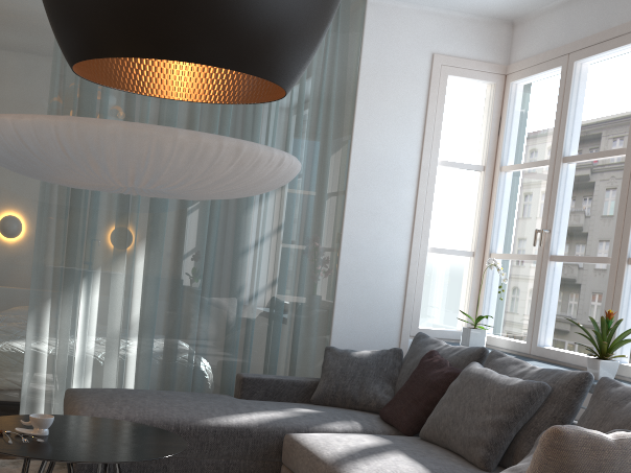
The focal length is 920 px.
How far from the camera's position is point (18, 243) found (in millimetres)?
5061

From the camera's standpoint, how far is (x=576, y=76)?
22174 mm

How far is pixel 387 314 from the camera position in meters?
5.70

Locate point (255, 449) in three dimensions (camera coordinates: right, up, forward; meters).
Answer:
(-0.28, -1.00, 4.27)

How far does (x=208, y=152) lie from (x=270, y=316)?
2.12 metres

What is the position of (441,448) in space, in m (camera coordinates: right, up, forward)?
(0.57, -0.95, 4.11)

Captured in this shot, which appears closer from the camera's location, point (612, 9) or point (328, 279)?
point (612, 9)

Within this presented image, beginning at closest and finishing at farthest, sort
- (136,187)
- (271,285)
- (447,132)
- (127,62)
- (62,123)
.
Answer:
1. (127,62)
2. (62,123)
3. (136,187)
4. (271,285)
5. (447,132)

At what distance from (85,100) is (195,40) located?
14.1 feet

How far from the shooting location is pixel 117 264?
17.1 ft

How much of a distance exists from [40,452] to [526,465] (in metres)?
1.71

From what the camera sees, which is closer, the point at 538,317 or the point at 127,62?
the point at 127,62

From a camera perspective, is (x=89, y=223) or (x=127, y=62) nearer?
(x=127, y=62)

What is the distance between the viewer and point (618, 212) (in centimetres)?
462

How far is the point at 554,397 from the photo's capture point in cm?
380

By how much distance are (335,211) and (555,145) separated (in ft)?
4.22

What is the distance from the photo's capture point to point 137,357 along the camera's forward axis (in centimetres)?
525

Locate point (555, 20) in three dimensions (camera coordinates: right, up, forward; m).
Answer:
(1.34, 1.19, 5.46)

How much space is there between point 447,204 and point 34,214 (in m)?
29.1

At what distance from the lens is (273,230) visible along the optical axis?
5.49 m

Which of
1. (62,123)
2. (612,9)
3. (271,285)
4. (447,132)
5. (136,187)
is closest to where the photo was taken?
(62,123)

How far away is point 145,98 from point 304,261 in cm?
130

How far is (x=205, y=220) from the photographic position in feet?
17.6
